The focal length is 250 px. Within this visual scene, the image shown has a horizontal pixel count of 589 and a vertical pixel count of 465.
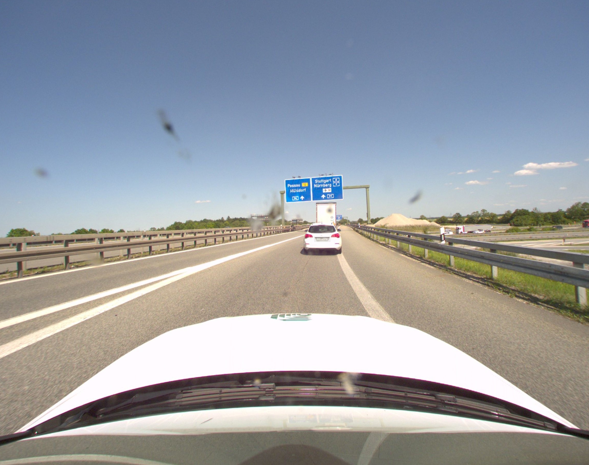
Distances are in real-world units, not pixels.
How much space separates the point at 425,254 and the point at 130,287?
414 inches

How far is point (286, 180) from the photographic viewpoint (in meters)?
43.5

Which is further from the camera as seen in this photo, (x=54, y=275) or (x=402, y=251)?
(x=402, y=251)

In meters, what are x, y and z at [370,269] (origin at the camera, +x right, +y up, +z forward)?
(2.43, -1.13, 8.09)

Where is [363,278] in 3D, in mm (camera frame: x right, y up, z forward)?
(1848, -1200, 6843)

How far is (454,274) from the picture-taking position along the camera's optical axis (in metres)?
7.48

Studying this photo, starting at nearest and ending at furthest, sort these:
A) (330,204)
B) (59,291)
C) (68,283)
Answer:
(59,291) < (68,283) < (330,204)

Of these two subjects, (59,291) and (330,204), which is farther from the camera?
(330,204)

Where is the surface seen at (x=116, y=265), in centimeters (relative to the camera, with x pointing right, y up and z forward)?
(-653, -119, 905)

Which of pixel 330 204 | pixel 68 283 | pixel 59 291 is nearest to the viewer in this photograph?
pixel 59 291

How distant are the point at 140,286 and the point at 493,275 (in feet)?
29.0

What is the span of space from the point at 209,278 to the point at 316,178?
37.8 m

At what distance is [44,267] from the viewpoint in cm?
966

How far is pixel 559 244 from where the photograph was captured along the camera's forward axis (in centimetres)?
7584

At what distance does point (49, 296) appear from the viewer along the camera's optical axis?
517 cm

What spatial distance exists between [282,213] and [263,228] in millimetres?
13405

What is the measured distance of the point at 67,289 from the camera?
5.69 metres

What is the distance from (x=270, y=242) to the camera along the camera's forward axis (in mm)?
19227

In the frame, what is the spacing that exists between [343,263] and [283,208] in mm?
35424

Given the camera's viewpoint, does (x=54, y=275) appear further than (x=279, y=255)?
No

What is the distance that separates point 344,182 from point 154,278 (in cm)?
3843

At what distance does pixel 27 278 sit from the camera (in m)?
7.01

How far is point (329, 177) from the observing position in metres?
42.2
